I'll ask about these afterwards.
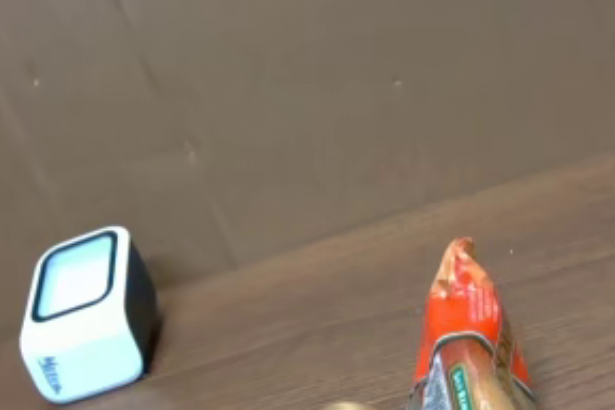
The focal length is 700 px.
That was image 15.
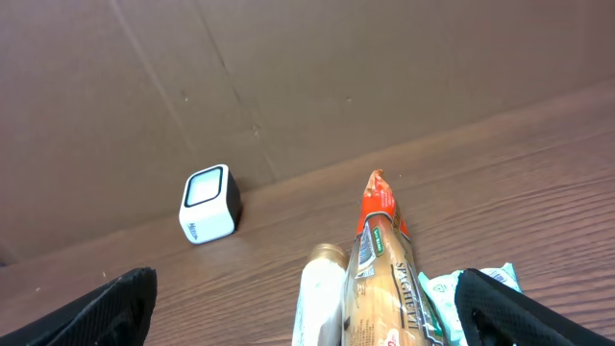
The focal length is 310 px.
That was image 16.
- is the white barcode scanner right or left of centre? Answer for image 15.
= left
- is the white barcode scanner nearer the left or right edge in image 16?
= left
